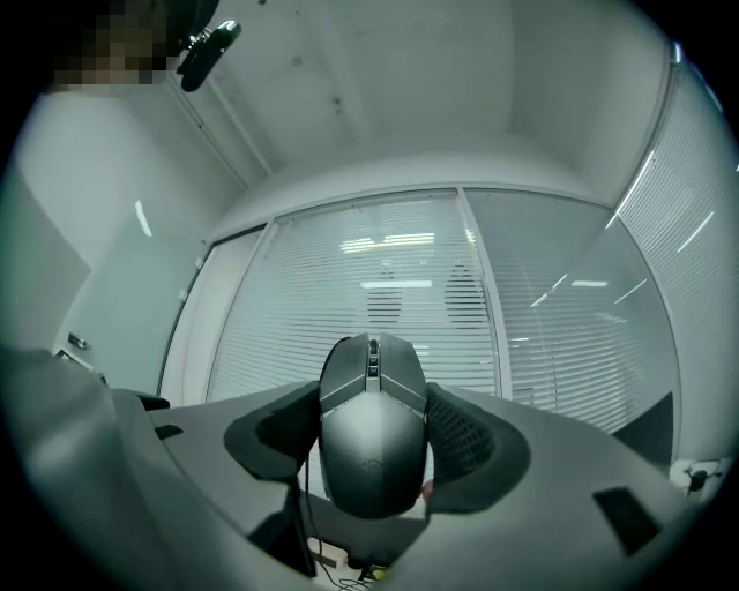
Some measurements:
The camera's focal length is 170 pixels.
**Question:** Estimate how far the dark grey computer mouse @ (371,425) lies from the spot at (216,260) in the physical scene. Use a full sentence.
**Answer:** distance from the spot at (216,260) to the dark grey computer mouse @ (371,425) is roughly 80.9 inches

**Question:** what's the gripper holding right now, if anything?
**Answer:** it's holding a dark grey computer mouse between its two black jaws.

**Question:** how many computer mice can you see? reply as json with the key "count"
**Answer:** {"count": 1}

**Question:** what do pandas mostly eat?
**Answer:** pandas mostly eat bamboo.

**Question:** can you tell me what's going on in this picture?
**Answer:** a fisheye view from a gripper shows a dark computer mouse held between black jaws, in a pale room with striped glass walls.

